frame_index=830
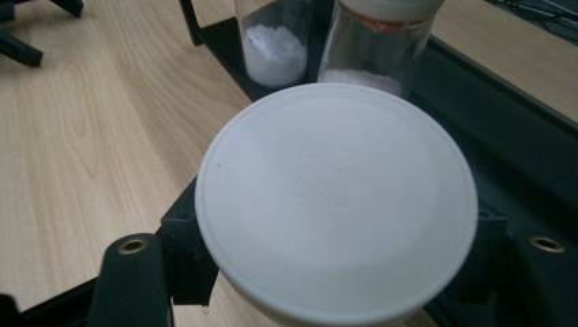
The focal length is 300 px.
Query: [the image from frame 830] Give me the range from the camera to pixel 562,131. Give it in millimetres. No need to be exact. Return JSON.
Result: {"value_mm": 230}
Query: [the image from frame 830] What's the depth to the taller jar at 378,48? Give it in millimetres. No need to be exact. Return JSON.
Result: {"value_mm": 152}
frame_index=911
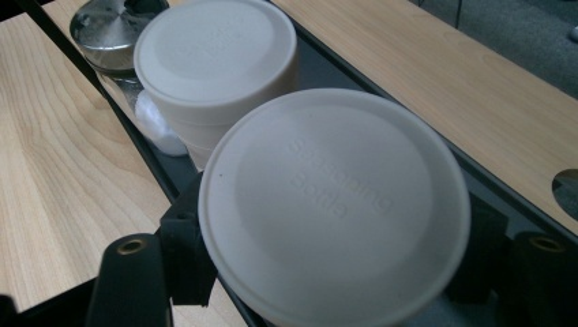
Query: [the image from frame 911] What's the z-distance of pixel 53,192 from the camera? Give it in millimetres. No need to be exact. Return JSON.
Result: {"value_mm": 243}
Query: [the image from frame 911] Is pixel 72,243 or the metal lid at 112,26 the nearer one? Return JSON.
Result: {"value": "metal lid at 112,26"}
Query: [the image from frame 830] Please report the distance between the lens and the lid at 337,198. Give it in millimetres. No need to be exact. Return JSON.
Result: {"value_mm": 70}
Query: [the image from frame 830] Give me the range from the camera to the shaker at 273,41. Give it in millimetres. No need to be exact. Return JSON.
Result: {"value_mm": 222}
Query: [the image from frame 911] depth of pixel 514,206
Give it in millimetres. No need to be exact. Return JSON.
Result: {"value_mm": 207}
